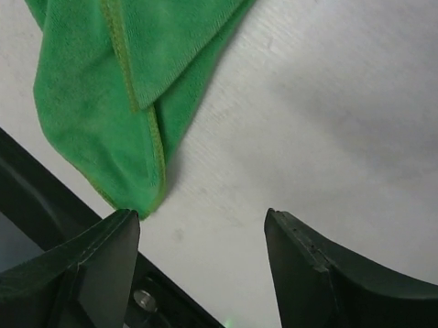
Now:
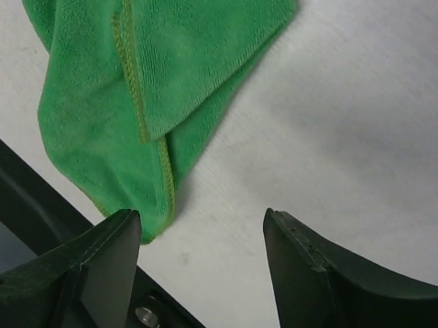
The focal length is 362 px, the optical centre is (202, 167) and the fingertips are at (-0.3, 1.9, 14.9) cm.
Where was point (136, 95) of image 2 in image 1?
[123, 62]
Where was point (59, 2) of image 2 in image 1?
out of view
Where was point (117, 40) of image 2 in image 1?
[105, 10]
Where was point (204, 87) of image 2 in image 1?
[187, 51]
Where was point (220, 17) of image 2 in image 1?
out of view
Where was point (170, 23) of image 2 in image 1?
out of view
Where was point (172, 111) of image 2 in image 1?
[157, 76]
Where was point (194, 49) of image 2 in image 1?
[175, 14]
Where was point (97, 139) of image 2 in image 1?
[91, 117]
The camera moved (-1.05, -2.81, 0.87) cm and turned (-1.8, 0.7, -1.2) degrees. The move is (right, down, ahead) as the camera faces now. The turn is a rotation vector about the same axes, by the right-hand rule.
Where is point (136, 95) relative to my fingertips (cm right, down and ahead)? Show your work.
Same point in image 1: (123, 62)
Lens distortion: small
Corrected for the turn = (123, 62) rotated by (1.8, -0.7, 1.2) degrees = (120, 48)
Shift in y = 48 - 95 = -47 px
Pixels from centre = 48 - 167 = -119 px
Depth = (focal length * move down - pixels from centre * move ahead) / shift = (362 * (-2.81) - (-119) * 0.87) / (-47) = (-1017.22 - (-103.53)) / (-47) = -913.69 / (-47) = 19.4 cm
Right of the camera = (x - centre x) * depth / focal length = (136 - 202) * 19.4 / 362 = -3.5 cm
Down from the camera = (y - centre y) * depth / focal length = (95 - 167) * 19.4 / 362 = -3.9 cm
From the fingertips = (right, down, depth) - fingertips = (-3.5, -3.9, 19.4) - (-0.3, 1.9, 14.9) = (-3.2, -5.8, 4.5) cm
Would closing now pinch that exact spot? no
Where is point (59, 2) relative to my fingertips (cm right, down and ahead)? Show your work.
Same point in image 1: out of view, so can't triangulate
Depth by eye ≈ 20.3 cm
Right of the camera ≈ -8.1 cm
Down from the camera ≈ -9.4 cm
From the fingertips = (right, down, depth) - fingertips = (-8.1, -9.4, 20.3) - (-0.3, 1.9, 14.9) = (-7.8, -11.3, 5.4) cm
Would closing now pinch that exact spot? no
